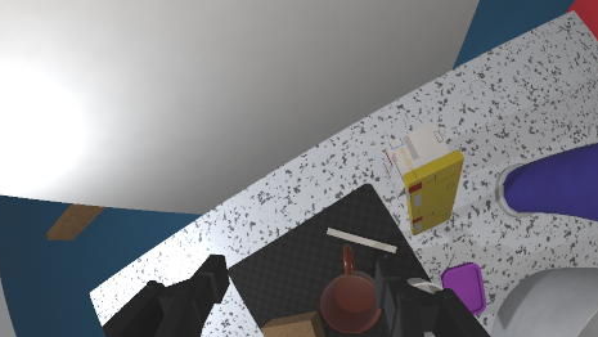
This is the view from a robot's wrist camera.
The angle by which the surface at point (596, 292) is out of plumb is 1°.
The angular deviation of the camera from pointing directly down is 19°.
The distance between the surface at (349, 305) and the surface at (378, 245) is 11.1 centimeters.
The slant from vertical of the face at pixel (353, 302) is 90°.
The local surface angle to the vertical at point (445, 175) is 20°.
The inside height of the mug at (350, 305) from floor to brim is 7.5 centimeters.
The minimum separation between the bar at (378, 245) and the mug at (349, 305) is 2.2 centimeters.
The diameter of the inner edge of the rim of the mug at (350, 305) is 8.2 centimeters.
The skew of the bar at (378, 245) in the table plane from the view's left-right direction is 17°.
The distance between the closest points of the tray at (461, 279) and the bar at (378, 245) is 8.6 centimeters.
